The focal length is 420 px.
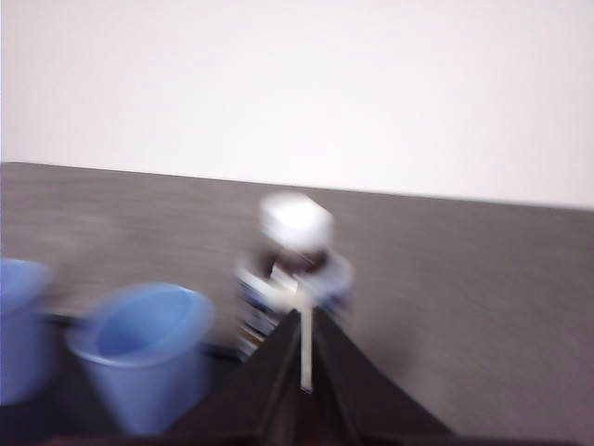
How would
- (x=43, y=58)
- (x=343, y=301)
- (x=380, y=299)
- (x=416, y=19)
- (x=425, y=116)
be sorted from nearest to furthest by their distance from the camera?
(x=343, y=301) → (x=380, y=299) → (x=416, y=19) → (x=425, y=116) → (x=43, y=58)

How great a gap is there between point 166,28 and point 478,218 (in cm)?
59.7

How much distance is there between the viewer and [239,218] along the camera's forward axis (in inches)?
25.95

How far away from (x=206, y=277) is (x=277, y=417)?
46.2 cm

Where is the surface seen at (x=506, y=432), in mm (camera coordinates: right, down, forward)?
(160, 167, 333)

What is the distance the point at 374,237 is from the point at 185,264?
0.265 m

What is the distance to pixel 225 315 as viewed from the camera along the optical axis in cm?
46.1

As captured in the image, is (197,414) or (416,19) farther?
(416,19)

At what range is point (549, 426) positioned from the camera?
0.336 m

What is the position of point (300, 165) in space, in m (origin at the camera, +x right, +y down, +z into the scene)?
(-0.008, -0.101, 0.759)

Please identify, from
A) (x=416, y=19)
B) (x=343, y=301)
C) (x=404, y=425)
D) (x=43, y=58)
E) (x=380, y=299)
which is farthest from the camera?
(x=43, y=58)

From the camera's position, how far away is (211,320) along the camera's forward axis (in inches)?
17.94

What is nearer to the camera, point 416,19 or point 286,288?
point 286,288

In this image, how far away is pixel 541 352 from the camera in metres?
0.405

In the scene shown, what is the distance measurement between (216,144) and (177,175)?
10.9 cm

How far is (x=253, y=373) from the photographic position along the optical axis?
0.085 m

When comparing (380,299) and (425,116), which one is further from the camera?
(425,116)

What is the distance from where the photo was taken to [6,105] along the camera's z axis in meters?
0.856

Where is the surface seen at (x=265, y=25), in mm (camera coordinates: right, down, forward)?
(-61, -312, 669)

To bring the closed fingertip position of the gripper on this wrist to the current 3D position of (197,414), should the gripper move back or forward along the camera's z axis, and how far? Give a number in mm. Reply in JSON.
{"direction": "back", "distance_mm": 51}

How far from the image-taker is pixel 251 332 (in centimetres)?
25.1

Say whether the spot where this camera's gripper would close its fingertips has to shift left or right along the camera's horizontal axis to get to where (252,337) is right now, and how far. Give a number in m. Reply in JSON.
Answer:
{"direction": "left", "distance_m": 0.032}

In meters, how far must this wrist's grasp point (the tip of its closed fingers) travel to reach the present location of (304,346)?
0.122

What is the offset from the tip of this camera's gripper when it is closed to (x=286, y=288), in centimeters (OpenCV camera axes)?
(-1.1, 0.7, 10.6)

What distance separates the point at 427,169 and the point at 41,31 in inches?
29.18

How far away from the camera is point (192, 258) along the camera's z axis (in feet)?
1.847

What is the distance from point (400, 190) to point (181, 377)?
1.764ft
